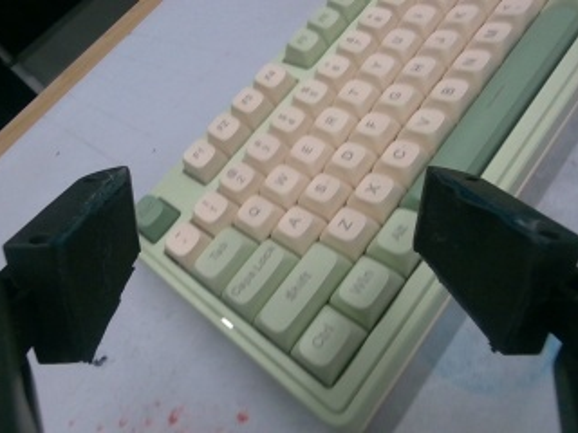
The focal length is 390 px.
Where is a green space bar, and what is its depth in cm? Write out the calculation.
Pixel: (465, 154)
Endpoints: (492, 78), (527, 104)
Span in the image = √((527 - 492)² + (104 - 78)²) = 44 px
True span ≈ 1.7 cm
Depth = focal length × true span / span in the image = 390 × 1.7 / 44 = 15.1 cm
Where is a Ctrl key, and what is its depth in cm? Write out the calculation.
Pixel: (331, 338)
Endpoints: (309, 371), (346, 320)
Span in the image = √((346 - 309)² + (371 - 320)²) = 63 px
True span ≈ 2.1 cm
Depth = focal length × true span / span in the image = 390 × 2.1 / 63 = 13.0 cm
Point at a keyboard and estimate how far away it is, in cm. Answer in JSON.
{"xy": [409, 85], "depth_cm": 18.0}
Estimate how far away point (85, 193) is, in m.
0.087
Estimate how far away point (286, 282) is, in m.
0.148
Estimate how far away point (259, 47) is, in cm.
29.3
